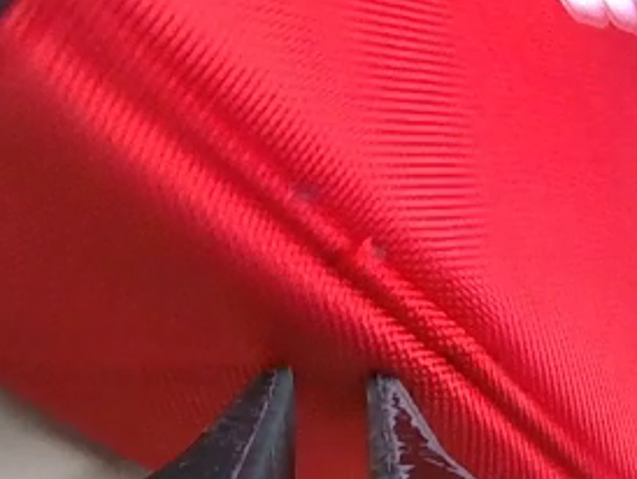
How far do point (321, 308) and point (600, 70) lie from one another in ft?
0.338

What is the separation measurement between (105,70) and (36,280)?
0.146ft

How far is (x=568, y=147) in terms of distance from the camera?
17.8 centimetres

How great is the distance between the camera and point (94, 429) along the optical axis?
0.608 feet

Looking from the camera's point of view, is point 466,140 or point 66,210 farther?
point 466,140

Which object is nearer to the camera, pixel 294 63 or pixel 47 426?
pixel 294 63

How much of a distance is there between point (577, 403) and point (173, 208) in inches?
3.11

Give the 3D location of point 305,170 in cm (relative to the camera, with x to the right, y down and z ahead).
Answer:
(-0.2, -0.9, 12.5)

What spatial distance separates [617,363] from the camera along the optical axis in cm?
17.0

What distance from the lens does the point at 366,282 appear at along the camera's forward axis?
13.2 centimetres

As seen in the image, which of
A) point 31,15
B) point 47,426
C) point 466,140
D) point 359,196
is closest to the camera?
point 31,15

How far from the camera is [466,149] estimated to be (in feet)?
0.497

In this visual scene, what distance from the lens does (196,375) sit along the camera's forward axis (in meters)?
0.155

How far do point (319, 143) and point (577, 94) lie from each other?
0.082 metres

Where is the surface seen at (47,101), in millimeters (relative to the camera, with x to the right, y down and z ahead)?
(-33, -17, 113)

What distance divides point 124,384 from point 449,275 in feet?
0.212

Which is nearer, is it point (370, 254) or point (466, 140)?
point (370, 254)

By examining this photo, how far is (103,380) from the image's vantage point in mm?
166

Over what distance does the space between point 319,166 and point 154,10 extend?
1.18 inches

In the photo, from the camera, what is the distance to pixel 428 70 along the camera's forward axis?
0.150 meters

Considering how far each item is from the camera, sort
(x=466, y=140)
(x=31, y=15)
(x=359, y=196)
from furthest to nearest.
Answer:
1. (x=466, y=140)
2. (x=359, y=196)
3. (x=31, y=15)

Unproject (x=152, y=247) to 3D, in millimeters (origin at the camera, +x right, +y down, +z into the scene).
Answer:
(-23, 1, 129)

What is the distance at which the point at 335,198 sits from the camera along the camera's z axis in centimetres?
12.8
